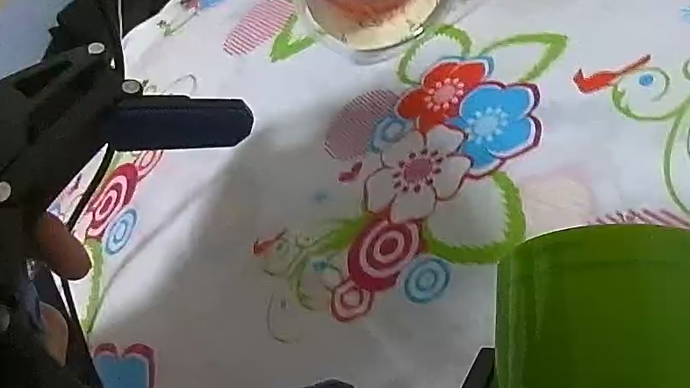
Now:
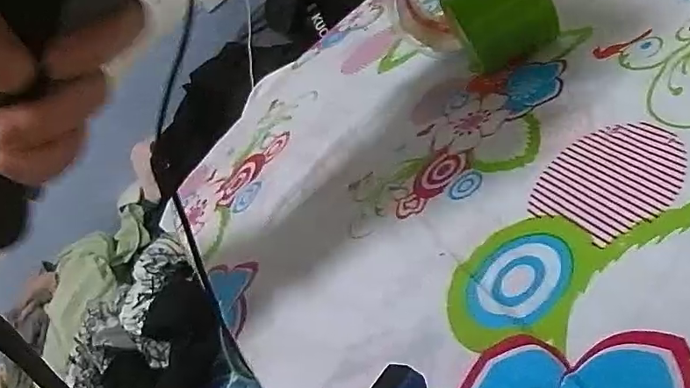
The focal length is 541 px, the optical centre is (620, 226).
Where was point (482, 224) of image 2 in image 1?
[464, 349]
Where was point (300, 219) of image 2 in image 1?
[197, 290]
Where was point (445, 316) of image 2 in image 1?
out of view
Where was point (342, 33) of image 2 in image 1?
out of view
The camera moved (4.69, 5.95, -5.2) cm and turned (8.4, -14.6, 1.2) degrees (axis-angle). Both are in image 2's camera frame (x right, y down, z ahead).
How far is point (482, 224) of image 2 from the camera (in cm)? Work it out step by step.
Same point in image 1: (464, 349)
Lens distortion: too large to triangulate
Depth ≈ 20.1 cm
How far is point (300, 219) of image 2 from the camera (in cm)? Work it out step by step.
Same point in image 1: (197, 290)
Lens distortion: too large to triangulate
Depth ≈ 25.2 cm
